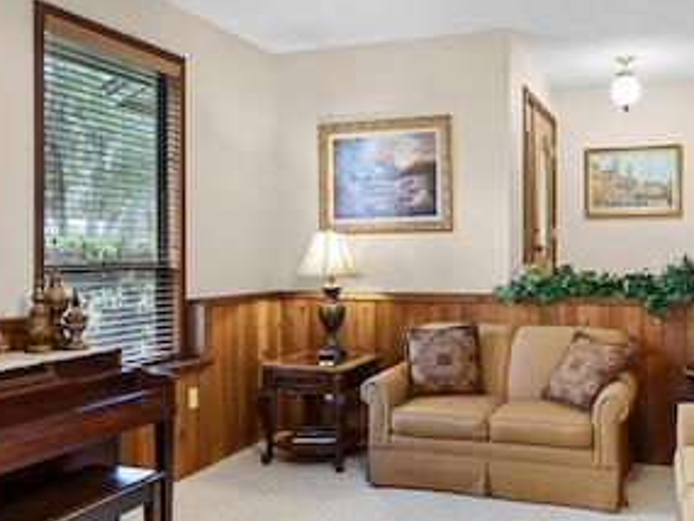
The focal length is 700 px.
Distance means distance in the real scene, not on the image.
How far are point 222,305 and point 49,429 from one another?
6.42 feet

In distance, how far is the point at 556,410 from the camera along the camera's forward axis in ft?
11.9

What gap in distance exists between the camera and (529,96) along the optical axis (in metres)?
4.89

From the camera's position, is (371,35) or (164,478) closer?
(164,478)

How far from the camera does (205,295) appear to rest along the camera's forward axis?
4.38 meters

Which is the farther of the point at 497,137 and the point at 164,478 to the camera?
the point at 497,137

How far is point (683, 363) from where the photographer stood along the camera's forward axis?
4.04m

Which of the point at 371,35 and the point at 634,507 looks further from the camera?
the point at 371,35

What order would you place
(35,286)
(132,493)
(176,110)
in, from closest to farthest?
(132,493) < (35,286) < (176,110)

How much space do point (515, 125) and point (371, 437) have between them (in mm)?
2144

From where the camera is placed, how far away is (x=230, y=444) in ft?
15.0

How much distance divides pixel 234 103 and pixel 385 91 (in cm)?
98

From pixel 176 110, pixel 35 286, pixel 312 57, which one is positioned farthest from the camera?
pixel 312 57

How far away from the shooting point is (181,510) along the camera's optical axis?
145 inches

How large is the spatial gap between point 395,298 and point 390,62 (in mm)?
1578

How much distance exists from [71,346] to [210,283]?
1.29 metres

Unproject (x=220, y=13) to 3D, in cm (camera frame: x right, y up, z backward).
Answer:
(-72, 145, -415)

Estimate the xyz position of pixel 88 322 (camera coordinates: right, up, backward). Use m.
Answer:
(-1.26, -0.30, -3.72)

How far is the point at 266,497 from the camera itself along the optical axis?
12.5 feet

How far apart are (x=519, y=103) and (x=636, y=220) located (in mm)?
1951

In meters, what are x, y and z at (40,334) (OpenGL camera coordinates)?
(-1.24, -0.30, -3.11)

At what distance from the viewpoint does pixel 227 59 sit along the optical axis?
4.53m

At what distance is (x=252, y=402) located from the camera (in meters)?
4.80
